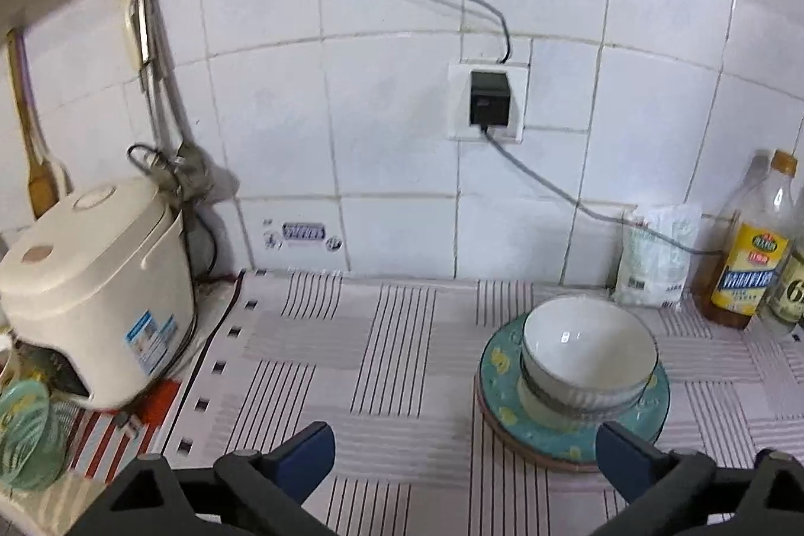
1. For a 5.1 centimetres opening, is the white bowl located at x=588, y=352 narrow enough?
nope
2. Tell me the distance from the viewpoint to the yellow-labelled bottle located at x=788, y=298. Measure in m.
0.514 metres from the camera.
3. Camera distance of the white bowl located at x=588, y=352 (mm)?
It's about 395 millimetres away.
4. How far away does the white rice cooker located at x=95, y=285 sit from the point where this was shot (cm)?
Approximately 31.7 centimetres.
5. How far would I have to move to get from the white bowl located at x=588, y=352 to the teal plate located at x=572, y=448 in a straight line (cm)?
The distance is about 9.2 centimetres.
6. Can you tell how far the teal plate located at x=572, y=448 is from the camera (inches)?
It's about 15.7 inches away.
